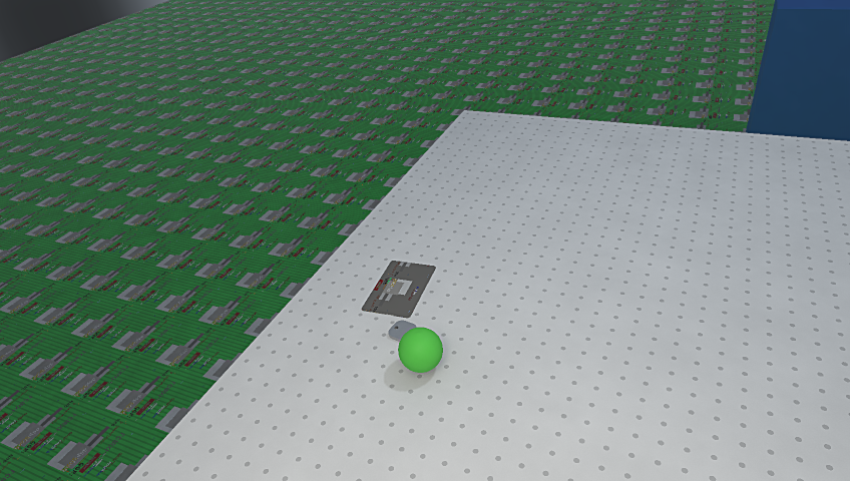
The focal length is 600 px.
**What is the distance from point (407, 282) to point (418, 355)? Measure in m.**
0.14

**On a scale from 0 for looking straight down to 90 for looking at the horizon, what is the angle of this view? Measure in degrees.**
55

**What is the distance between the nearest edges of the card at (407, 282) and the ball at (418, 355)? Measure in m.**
0.05

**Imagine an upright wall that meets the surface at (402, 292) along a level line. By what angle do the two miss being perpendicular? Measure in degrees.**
0

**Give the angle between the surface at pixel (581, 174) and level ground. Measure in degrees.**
0

